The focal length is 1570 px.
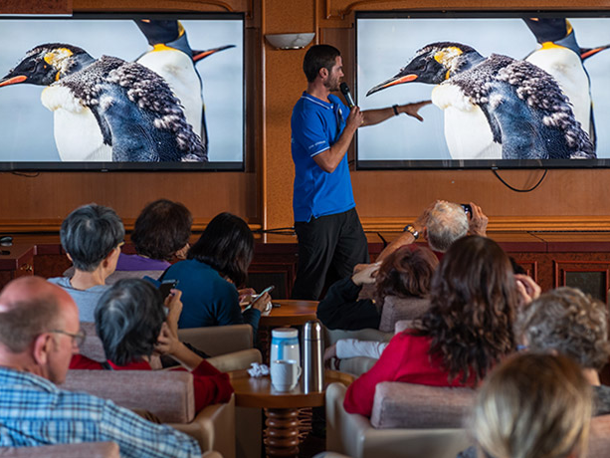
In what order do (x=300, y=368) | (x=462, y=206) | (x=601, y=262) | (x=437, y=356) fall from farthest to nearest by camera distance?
(x=601, y=262)
(x=462, y=206)
(x=300, y=368)
(x=437, y=356)

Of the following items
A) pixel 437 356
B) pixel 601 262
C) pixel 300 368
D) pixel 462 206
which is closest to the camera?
pixel 437 356

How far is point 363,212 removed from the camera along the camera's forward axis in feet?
34.9

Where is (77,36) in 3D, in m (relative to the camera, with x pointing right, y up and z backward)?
(-1.51, 1.28, -10.41)

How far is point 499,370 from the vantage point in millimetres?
2277

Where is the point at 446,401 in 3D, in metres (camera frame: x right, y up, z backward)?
(0.33, -0.41, -3.70)

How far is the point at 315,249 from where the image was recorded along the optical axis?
8.62 meters

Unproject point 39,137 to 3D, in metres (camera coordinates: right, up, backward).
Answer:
(-1.77, 0.61, -10.47)

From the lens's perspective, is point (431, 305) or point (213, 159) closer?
point (431, 305)

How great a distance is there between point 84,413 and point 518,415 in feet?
3.82

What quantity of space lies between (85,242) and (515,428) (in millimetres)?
3278

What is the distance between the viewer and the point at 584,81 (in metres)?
10.5

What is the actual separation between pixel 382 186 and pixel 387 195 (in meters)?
0.07

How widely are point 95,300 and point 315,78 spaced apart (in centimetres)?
384

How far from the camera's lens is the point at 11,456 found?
293 centimetres

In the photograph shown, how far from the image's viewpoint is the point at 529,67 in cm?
1046

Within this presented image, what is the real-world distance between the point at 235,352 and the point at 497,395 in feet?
10.9

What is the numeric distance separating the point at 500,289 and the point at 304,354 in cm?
125

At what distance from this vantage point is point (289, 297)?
9750mm

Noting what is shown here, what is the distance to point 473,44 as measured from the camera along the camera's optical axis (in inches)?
412

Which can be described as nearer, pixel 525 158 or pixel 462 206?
pixel 462 206

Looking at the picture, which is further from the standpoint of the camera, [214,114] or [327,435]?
[214,114]

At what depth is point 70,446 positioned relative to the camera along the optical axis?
293cm
